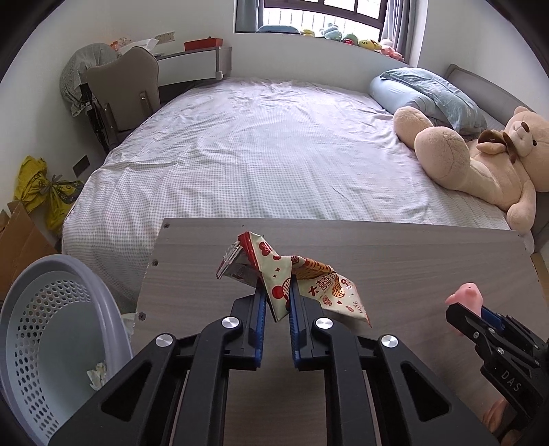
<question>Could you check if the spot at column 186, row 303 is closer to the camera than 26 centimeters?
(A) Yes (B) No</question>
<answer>A</answer>
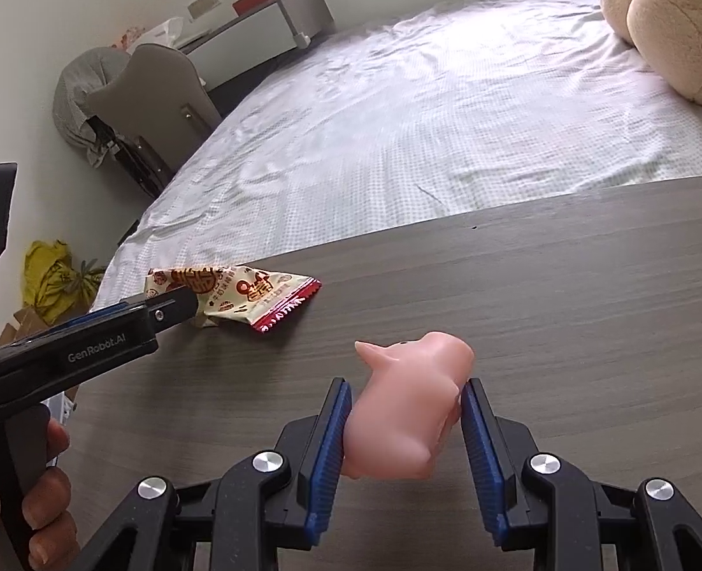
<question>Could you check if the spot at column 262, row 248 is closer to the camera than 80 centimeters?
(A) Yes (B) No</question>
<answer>A</answer>
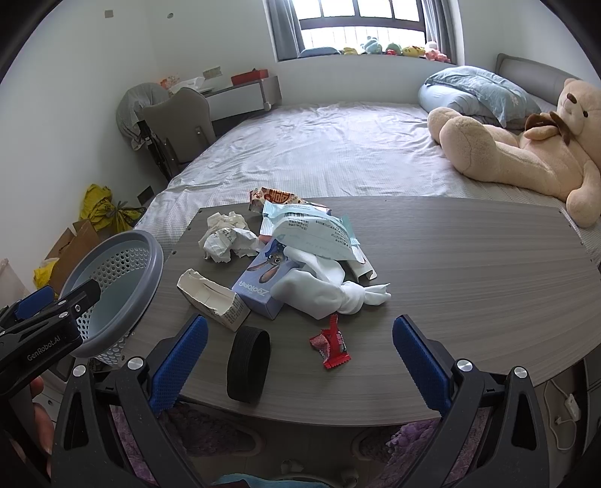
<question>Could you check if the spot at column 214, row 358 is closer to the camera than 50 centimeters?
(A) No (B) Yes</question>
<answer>B</answer>
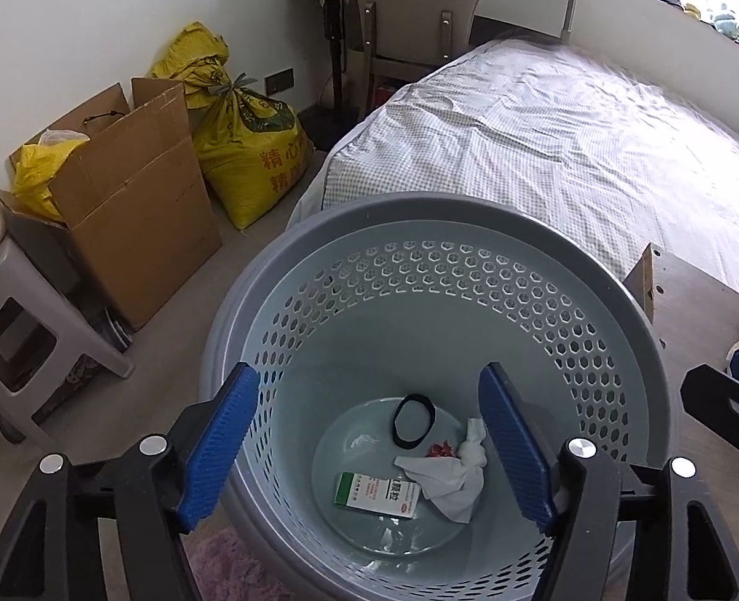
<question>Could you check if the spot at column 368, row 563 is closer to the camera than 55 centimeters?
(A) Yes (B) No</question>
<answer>A</answer>
